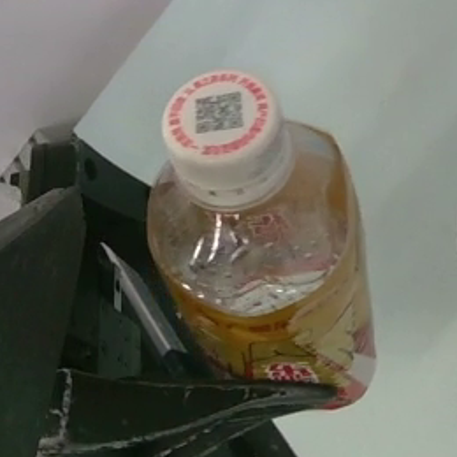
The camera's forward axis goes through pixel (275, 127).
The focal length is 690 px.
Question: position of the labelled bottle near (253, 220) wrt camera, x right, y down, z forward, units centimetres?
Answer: [-0.6, 2.5, 18.5]

